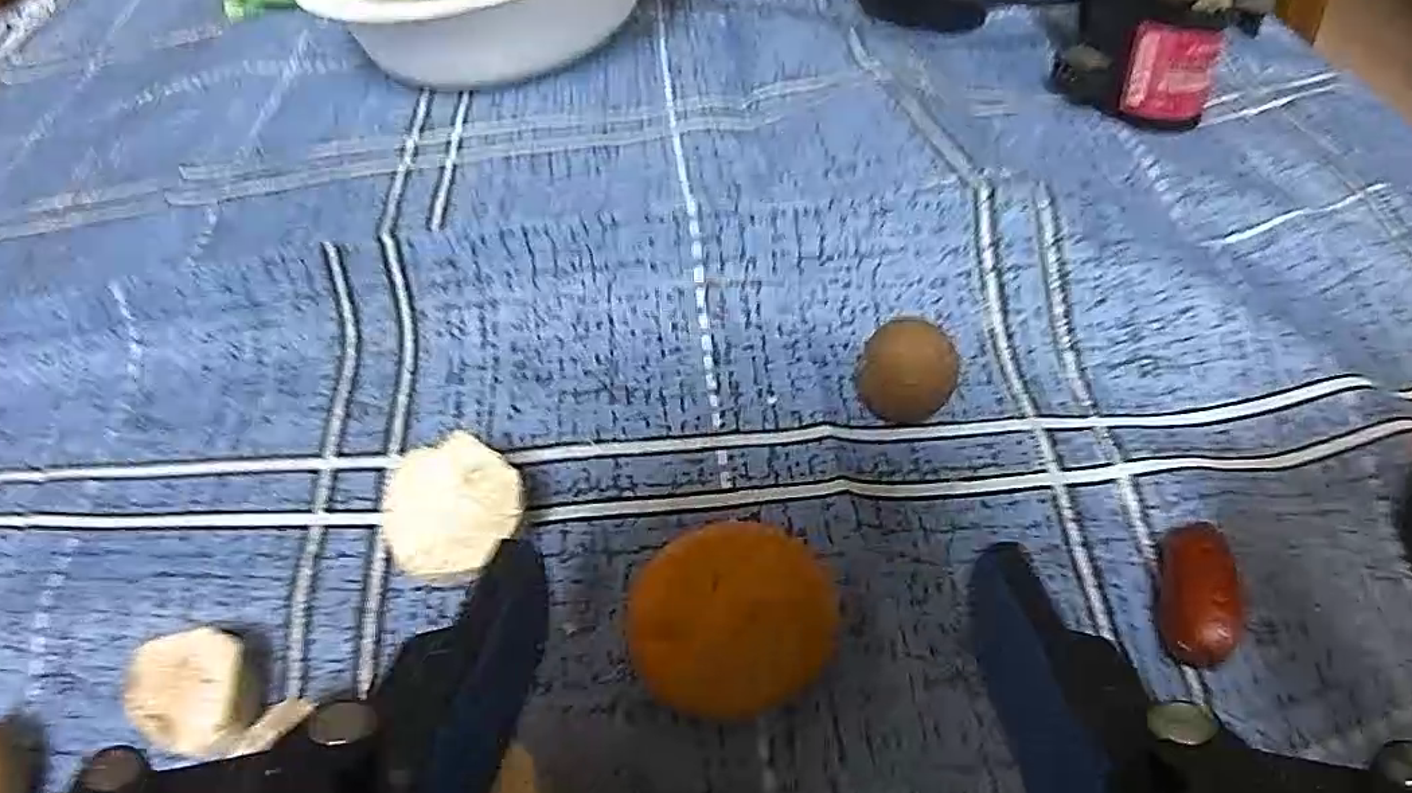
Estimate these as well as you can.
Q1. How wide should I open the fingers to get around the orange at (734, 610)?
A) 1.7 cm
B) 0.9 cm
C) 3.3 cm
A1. C

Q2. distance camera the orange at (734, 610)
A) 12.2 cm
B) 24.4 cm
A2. A

